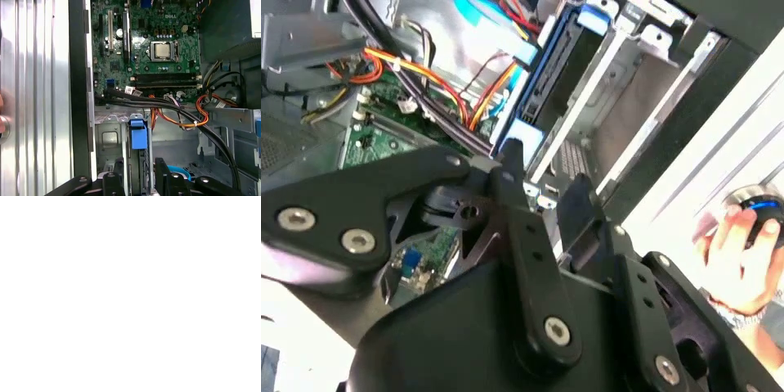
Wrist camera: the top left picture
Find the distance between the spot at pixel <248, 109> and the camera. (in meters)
~0.238 meters.
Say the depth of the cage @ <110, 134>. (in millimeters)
~369 millimeters.
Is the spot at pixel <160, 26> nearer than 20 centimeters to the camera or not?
No.
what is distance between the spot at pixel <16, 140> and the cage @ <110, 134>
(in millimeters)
~211 millimeters.
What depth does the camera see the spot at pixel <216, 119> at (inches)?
~12.7 inches.
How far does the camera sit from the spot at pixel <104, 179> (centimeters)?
~10.2 centimeters.
